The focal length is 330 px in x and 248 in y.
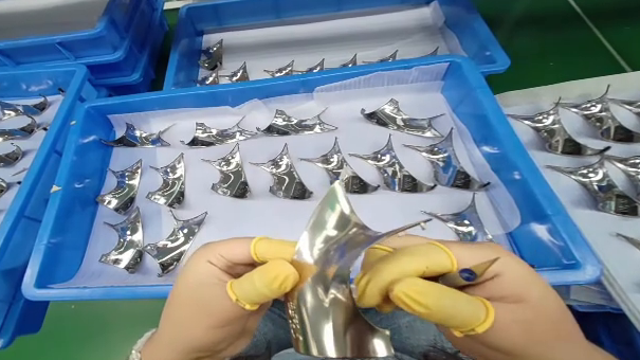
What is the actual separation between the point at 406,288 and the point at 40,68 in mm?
740

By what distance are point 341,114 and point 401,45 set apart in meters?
0.304

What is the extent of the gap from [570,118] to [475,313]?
49.5 cm

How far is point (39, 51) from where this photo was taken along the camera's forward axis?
1.566 ft

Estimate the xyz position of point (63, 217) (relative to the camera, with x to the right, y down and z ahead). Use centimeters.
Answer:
(-32.5, 6.5, 36.0)

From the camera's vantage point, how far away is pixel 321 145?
0.472 meters

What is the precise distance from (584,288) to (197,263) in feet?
1.551

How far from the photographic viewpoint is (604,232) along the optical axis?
1.492ft

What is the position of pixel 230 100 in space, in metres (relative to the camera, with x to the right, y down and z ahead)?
(-0.151, -0.178, 0.535)

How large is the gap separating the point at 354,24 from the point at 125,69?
1.636 ft

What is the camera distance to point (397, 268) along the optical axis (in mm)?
163

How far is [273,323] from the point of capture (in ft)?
1.677

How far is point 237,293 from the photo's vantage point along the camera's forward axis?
0.158 m

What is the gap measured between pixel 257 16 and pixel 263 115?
41.5 centimetres

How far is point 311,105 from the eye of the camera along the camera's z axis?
20.06 inches

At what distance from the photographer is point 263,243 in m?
0.177

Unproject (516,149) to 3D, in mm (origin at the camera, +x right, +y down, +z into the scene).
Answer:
(203, -44, 416)

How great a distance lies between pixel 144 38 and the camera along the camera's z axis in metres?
0.621
